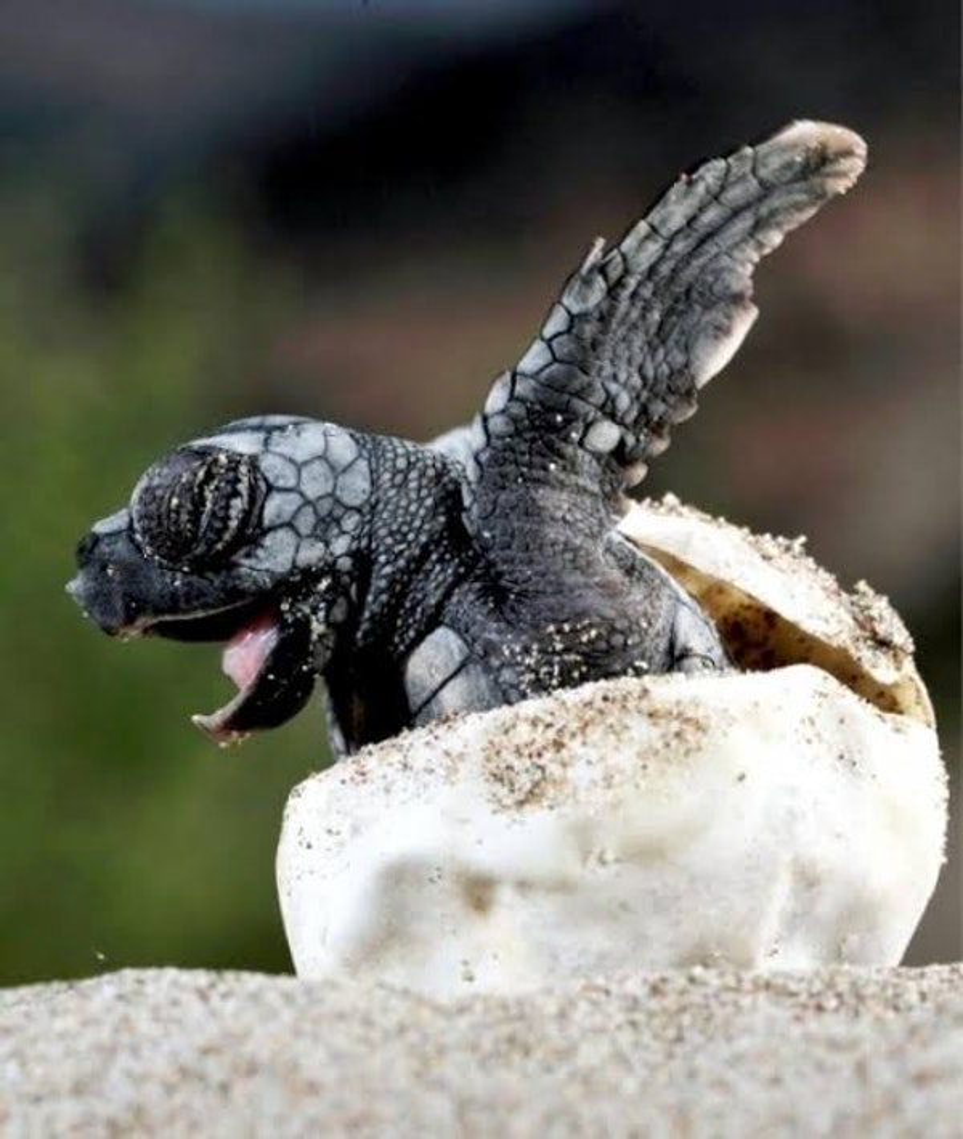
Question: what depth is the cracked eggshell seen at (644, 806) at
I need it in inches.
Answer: Approx. 7.3 in.

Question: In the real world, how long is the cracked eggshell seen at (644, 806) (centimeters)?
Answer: Approx. 4.0 cm.

